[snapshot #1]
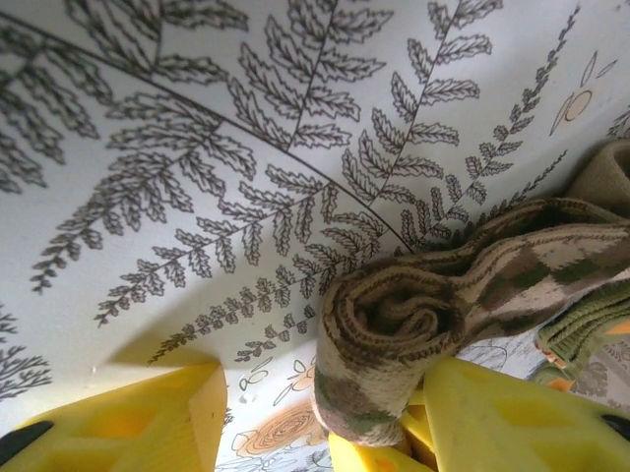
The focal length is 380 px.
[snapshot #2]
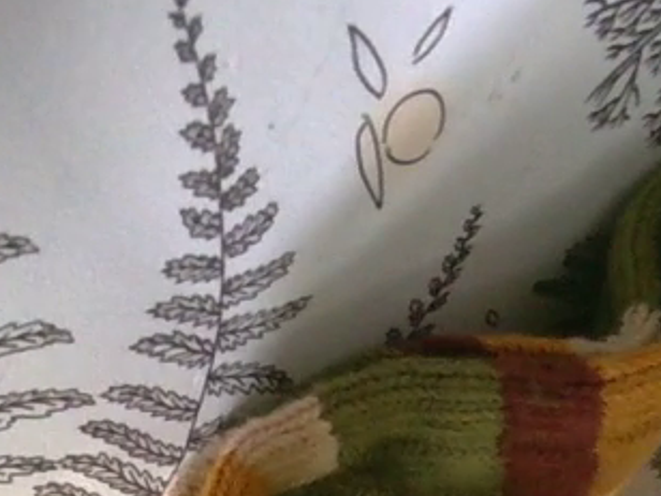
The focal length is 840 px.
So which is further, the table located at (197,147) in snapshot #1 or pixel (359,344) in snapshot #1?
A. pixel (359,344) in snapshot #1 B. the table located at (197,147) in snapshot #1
A
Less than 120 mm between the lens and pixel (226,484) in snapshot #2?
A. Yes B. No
A
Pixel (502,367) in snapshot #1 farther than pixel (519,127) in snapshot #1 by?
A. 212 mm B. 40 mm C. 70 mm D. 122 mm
A
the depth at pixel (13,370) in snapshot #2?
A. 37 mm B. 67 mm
B
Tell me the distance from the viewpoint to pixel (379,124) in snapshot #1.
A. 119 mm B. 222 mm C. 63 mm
C
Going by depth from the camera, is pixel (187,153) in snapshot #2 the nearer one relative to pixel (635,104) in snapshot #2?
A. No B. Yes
B
